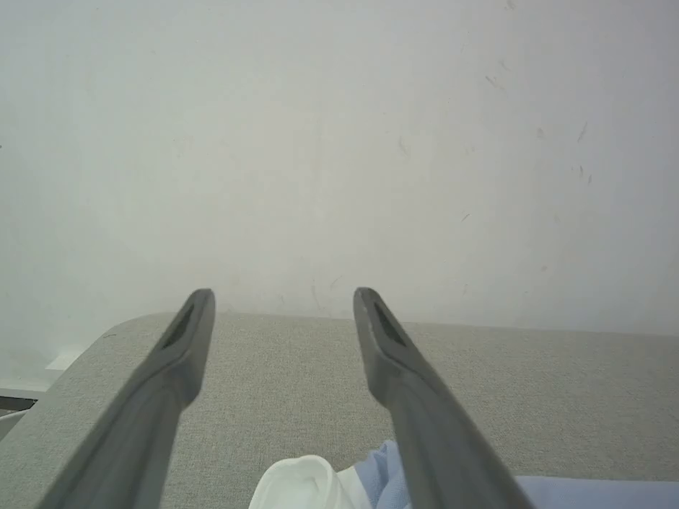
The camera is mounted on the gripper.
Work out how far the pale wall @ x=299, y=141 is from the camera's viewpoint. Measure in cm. 53.5 cm
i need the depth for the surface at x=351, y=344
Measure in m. 0.444 m
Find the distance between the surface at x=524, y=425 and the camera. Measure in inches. 13.1 in
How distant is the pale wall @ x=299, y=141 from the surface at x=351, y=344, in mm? 306 mm
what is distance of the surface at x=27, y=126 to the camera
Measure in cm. 49.2 cm
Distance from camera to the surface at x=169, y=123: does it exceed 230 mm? yes
